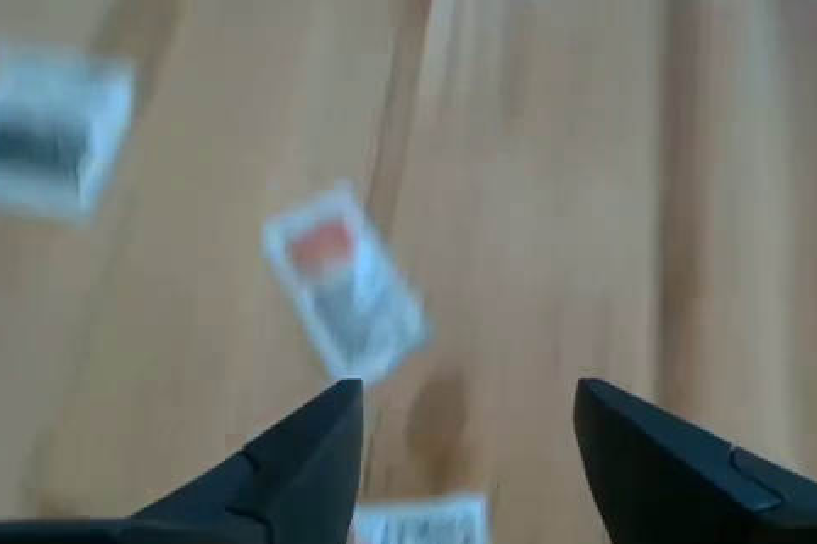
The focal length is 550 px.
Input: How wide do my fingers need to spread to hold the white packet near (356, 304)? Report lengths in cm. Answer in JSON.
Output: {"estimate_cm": 3.2}
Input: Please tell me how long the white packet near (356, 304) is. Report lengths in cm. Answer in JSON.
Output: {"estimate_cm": 6.1}
